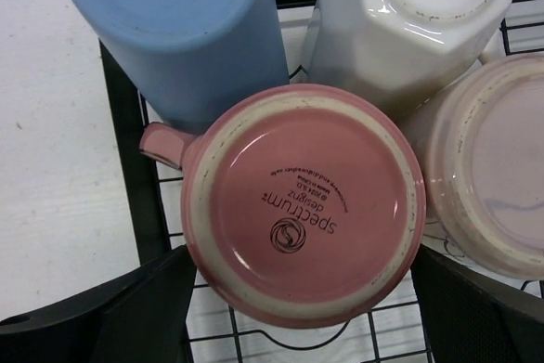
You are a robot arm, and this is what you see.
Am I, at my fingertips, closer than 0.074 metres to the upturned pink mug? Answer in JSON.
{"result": true}

